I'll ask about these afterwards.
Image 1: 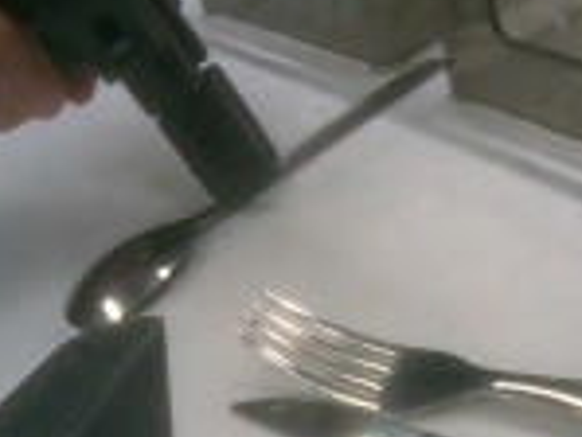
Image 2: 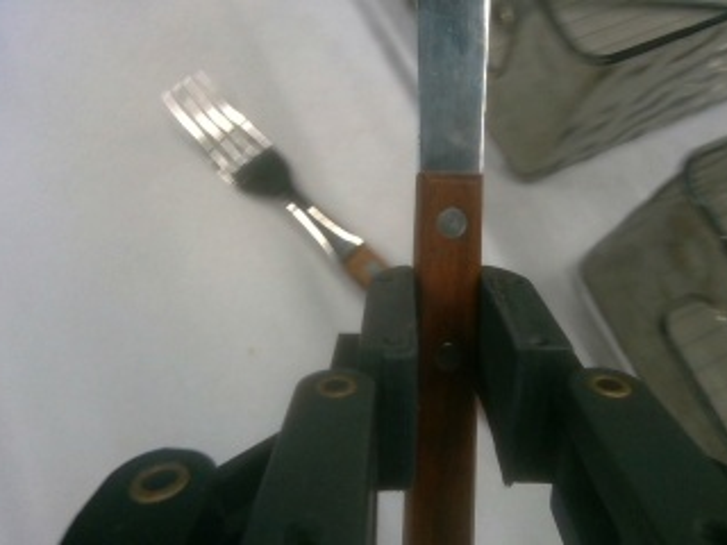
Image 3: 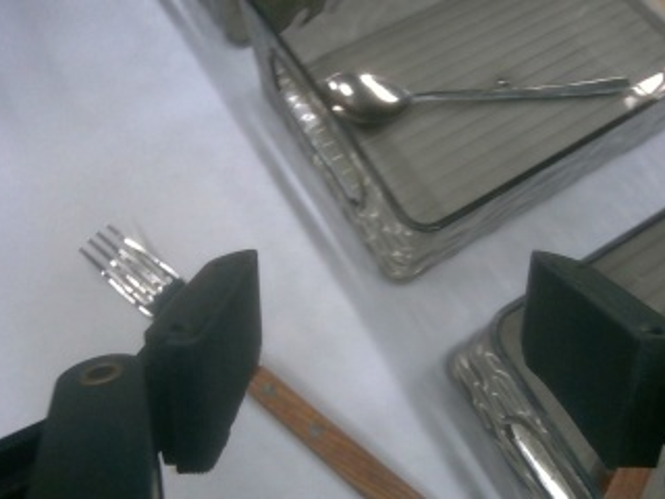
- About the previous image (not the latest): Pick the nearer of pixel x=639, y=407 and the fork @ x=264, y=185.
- Pixel x=639, y=407 is the nearer one.
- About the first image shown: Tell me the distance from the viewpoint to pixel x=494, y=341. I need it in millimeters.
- Depth: 227 millimetres.
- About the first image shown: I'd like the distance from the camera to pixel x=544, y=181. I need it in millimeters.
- Approximately 277 millimetres.
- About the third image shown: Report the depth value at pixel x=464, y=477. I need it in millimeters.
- 200 millimetres from the camera.
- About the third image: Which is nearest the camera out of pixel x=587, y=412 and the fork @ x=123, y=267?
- Pretty sure it's pixel x=587, y=412.
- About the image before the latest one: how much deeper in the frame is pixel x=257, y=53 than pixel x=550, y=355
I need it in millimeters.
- Just about 172 millimetres.
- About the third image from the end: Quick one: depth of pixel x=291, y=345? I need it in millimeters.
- Roughly 246 millimetres.
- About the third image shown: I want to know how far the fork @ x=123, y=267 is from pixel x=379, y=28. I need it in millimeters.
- Looks like 209 millimetres.
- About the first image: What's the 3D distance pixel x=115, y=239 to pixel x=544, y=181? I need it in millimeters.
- Around 152 millimetres, point to point.
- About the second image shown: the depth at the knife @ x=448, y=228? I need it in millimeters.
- Looks like 87 millimetres.
